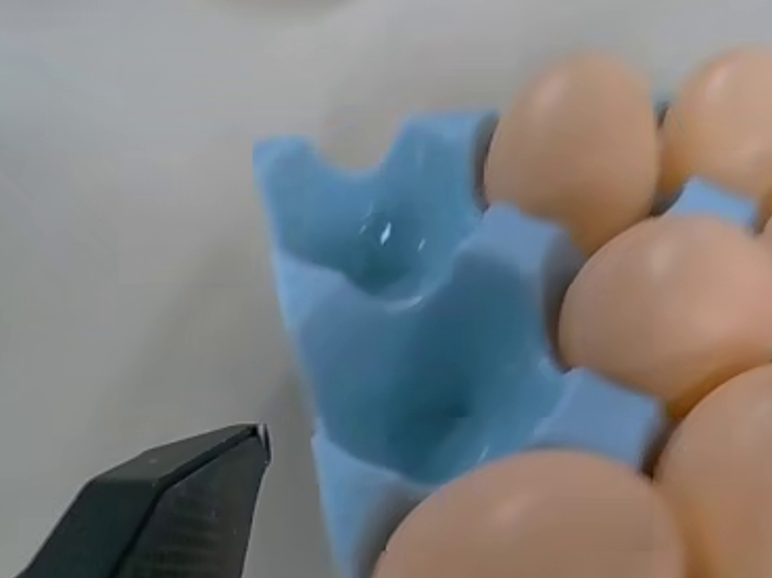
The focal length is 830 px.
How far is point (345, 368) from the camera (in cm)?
15.8
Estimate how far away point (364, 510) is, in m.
0.13
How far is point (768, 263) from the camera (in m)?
0.15
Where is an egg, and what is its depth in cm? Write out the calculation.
Pixel: (572, 155)
Opposite edges: (509, 106), (654, 185)
Size in the image = √((654 − 509)² + (185 − 106)²) = 165 px
Real size ≈ 3.7 cm
Distance = focal length × real size ÷ size in the image = 830 × 3.7 ÷ 165 = 18.6 cm
